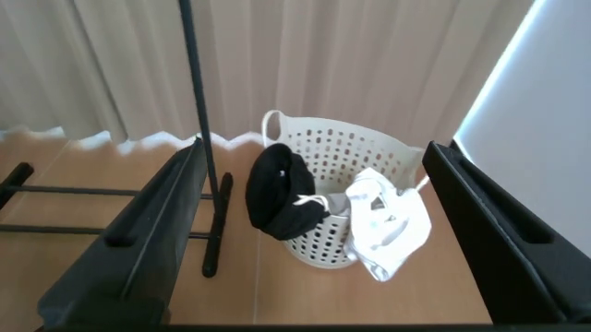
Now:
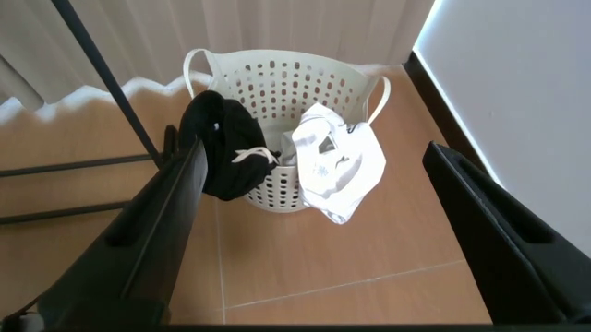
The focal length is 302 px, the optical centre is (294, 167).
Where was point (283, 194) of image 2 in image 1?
[327, 246]
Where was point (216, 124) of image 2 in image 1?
[282, 171]
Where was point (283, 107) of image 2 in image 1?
[332, 171]
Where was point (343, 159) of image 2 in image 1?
[390, 218]
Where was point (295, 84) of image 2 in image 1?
[346, 151]
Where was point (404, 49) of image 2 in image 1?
[446, 136]
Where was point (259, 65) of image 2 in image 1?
[319, 131]
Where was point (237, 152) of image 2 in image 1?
[299, 196]
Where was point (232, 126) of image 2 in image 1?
[295, 175]
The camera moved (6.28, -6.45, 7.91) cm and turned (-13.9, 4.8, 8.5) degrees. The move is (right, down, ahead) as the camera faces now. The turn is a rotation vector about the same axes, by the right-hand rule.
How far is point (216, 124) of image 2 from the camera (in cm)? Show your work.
Match in image 1: (282, 171)
Lens distortion: small
With the camera's turn undone = (282, 171) rotated by (13.9, -4.8, -8.5) degrees = (251, 100)
Parallax in x = 251 - 216 = 35 px
Pixels from centre = 251 - 294 = -43 px
Depth = (focal length * move right - pixels from centre * move ahead) / parallax = (302 * 6.28 - (-43) * 7.91) / 35 = (1896.56 - (-340.13)) / 35 = 2236.69 / 35 = 63.9 cm
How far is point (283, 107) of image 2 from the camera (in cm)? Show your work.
Match in image 1: (332, 171)
Lens distortion: small
With the camera's turn undone = (332, 171) rotated by (13.9, -4.8, -8.5) degrees = (302, 93)
Parallax in x = 302 - 283 = 19 px
Pixels from centre = 302 - 294 = 8 px
Depth = (focal length * move right - pixels from centre * move ahead) / parallax = (302 * 6.28 - 8 * 7.91) / 19 = (1896.56 - 63.28) / 19 = 1833.28 / 19 = 96.5 cm
